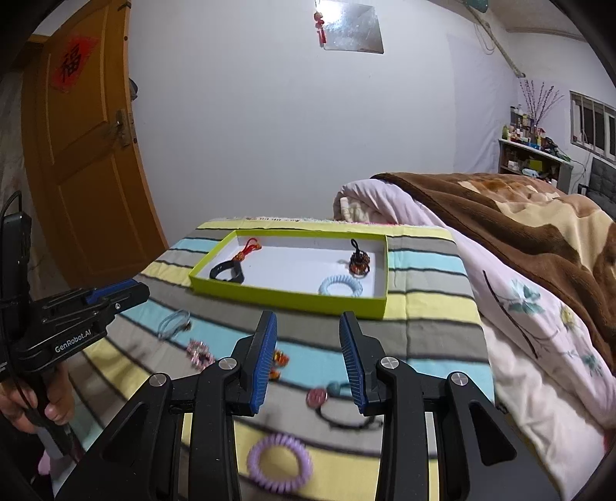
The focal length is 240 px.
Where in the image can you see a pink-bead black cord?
(318,397)

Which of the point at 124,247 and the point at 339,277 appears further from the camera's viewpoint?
the point at 124,247

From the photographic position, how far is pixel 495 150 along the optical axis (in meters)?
1.492

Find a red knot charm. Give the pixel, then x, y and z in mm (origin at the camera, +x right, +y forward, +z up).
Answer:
[248,249], at (-104, 419, 17)

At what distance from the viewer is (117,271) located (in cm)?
106.3

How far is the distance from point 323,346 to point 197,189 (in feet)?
4.255

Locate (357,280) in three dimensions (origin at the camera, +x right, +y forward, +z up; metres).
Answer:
(0.067, 0.309, -0.029)

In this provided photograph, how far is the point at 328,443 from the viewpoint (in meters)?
0.152

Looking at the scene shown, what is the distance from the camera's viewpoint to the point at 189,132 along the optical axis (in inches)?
41.85

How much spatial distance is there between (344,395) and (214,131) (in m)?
1.339

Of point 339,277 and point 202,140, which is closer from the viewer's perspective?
point 339,277

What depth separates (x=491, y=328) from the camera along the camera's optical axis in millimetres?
323

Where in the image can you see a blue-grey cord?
(173, 324)

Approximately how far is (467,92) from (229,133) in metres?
1.797

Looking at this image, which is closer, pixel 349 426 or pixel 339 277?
pixel 349 426

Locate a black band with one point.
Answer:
(228, 273)

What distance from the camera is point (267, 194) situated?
1.356 metres

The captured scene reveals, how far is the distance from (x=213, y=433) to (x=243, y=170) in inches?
53.76

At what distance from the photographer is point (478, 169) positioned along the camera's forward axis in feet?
5.122

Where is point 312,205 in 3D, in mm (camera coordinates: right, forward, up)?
(33, 1449, 333)

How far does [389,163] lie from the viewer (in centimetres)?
140.3

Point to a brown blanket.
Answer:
(520,224)

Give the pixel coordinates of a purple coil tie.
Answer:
(279, 464)
